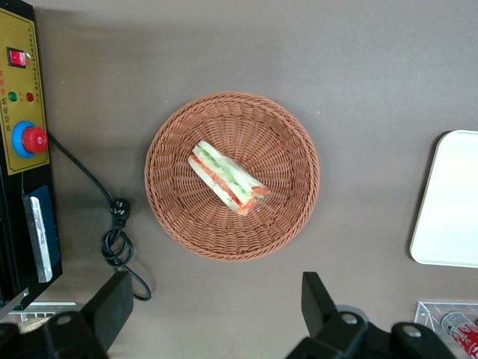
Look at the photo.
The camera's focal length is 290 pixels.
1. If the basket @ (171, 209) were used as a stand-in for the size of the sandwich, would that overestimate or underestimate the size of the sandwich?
overestimate
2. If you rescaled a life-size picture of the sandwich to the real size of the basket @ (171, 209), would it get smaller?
no
